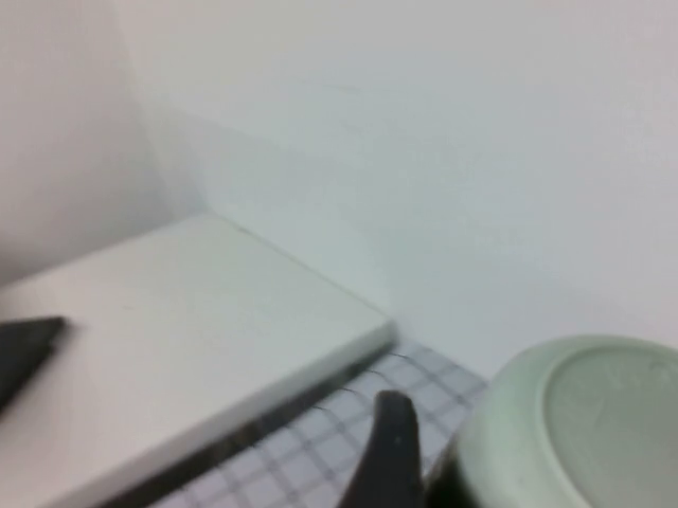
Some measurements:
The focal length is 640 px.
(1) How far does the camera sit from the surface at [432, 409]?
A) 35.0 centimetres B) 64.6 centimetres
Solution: B)
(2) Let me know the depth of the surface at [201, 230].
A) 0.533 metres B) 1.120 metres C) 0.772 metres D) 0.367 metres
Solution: B)
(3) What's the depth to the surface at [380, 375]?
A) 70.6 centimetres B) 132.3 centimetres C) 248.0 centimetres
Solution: A)
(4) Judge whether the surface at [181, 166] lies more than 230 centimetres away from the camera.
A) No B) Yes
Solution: A)
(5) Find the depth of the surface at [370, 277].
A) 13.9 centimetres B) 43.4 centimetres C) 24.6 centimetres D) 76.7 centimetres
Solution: D)
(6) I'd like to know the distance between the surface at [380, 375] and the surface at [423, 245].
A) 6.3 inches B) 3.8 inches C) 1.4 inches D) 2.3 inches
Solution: A)
